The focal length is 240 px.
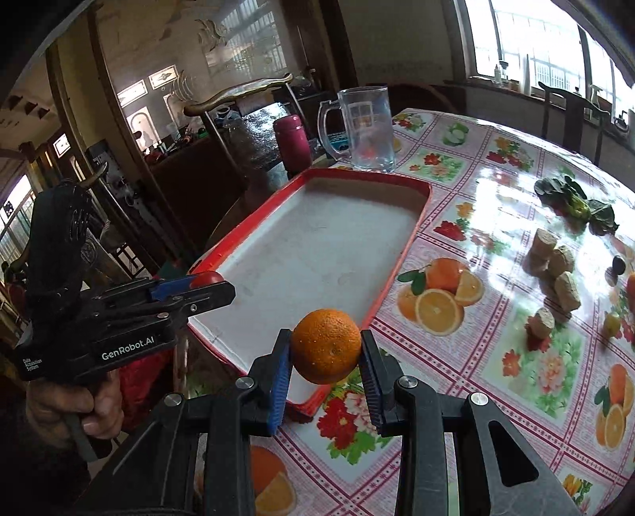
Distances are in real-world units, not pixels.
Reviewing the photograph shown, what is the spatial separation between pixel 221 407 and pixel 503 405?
19.1cm

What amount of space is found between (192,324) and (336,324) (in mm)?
212

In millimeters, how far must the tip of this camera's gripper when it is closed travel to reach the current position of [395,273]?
100

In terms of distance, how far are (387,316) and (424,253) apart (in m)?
0.09

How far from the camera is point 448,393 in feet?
0.49

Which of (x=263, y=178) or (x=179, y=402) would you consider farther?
(x=263, y=178)

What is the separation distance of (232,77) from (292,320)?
12.579ft

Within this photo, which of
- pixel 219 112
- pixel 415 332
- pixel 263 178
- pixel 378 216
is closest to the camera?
pixel 415 332

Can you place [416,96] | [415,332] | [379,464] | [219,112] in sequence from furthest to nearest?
[416,96] > [219,112] > [415,332] > [379,464]

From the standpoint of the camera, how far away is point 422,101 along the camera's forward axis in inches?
50.72

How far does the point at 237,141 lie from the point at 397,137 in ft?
1.64

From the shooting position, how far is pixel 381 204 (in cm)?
31.7

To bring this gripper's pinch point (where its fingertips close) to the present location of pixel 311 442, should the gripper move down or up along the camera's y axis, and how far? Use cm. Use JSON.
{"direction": "down", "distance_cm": 8.8}

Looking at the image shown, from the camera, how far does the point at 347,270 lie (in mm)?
253

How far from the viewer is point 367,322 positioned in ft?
0.58

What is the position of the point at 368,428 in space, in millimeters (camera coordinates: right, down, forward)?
(32, 111, 148)

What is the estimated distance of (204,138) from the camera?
92.3 cm

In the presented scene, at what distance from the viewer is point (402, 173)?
0.38 meters

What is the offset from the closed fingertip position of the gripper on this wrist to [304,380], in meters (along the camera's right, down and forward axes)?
(-0.017, 0.049, 0.053)

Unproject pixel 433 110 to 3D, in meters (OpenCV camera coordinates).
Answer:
(0.752, -1.120, 1.281)

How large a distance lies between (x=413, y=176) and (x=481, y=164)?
0.14 meters

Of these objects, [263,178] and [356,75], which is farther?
[356,75]

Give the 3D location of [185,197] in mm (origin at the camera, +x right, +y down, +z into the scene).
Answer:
(-679, -369, 1019)

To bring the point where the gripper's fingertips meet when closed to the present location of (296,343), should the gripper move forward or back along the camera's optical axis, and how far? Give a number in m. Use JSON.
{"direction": "back", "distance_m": 0.025}

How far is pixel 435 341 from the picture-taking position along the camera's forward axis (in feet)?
0.59

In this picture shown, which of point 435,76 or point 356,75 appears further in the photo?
point 356,75

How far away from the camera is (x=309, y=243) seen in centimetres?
29.6
